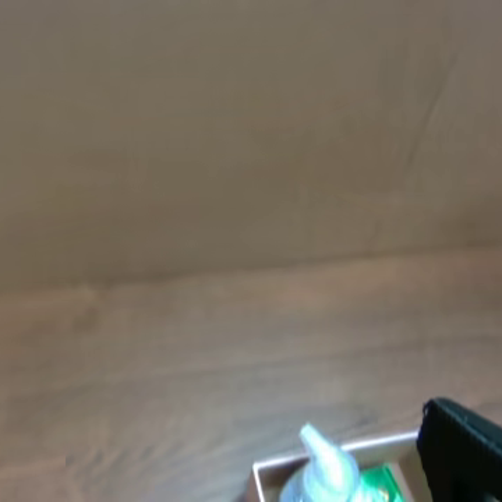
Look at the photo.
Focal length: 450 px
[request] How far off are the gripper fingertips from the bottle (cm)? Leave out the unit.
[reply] 34.6
